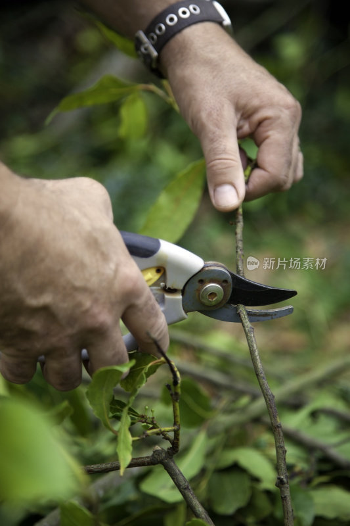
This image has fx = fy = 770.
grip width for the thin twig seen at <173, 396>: 0.6 centimeters
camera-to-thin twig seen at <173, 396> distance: 46.8 centimeters
